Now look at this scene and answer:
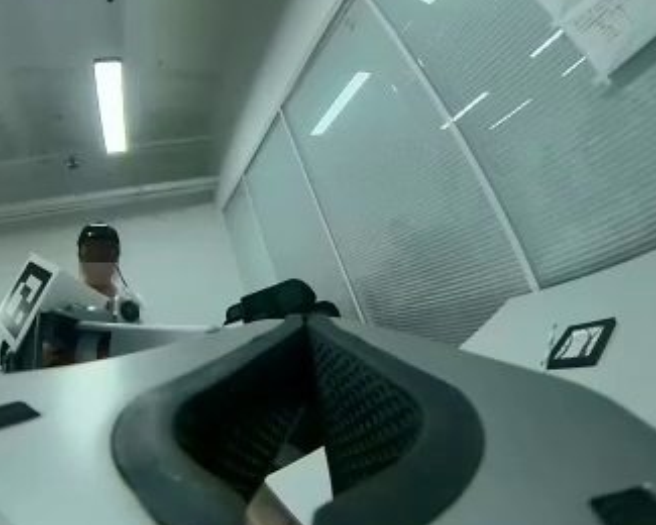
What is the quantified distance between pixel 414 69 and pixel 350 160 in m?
0.653

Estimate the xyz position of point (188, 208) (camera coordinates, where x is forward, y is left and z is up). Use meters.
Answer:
(3.883, 1.895, 0.655)

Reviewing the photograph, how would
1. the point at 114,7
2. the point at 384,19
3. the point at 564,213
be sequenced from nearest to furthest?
the point at 564,213, the point at 384,19, the point at 114,7

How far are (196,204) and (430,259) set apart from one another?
3458 mm

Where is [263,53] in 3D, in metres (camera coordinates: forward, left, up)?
(2.026, 0.520, 1.660)

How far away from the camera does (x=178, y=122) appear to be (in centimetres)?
319.3

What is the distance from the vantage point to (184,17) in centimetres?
195.5

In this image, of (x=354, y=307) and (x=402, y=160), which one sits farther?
(x=354, y=307)

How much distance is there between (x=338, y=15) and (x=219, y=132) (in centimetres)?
242.3

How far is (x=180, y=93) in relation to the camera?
2807mm

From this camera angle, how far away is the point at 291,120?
203.5 cm

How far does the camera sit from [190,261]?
3.724 metres

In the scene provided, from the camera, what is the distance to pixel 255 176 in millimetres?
2796

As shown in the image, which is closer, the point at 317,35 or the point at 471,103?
the point at 471,103

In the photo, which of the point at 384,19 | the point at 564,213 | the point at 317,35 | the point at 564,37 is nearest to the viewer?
the point at 564,37

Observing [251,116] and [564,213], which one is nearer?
[564,213]

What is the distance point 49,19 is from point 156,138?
182.8cm

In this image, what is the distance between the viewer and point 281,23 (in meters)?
1.720

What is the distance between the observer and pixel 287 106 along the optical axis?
2.023 m

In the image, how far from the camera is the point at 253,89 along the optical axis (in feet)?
7.582

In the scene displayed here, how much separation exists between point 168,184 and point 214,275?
4.302 feet

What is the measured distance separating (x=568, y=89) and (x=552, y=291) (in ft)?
2.193

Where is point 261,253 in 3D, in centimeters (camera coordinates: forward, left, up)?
(313.4, 67.9, 7.8)
